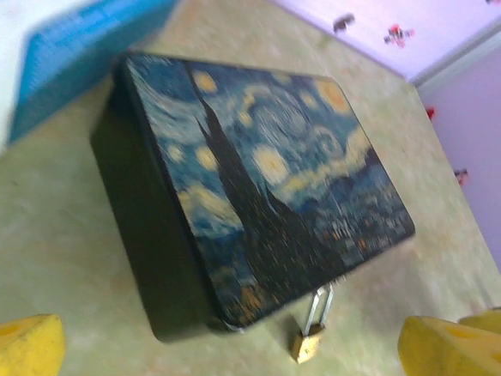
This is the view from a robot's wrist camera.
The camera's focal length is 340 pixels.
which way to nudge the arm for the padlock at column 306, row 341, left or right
right

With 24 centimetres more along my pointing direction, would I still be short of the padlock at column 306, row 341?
nope

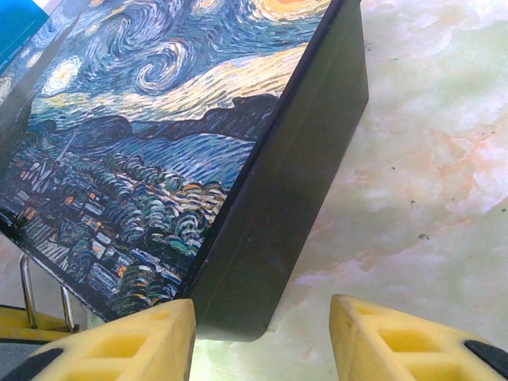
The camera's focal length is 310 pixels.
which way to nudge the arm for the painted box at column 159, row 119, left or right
left

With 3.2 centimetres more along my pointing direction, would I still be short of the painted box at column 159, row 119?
yep

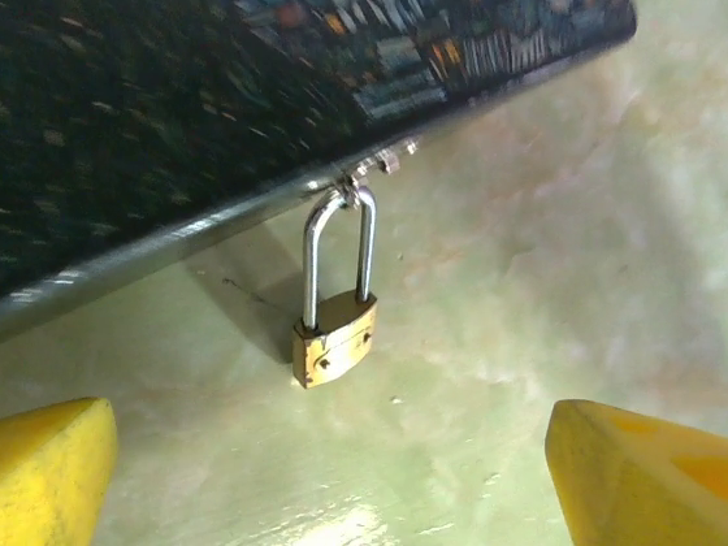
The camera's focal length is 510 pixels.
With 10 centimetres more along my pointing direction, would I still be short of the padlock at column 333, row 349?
nope

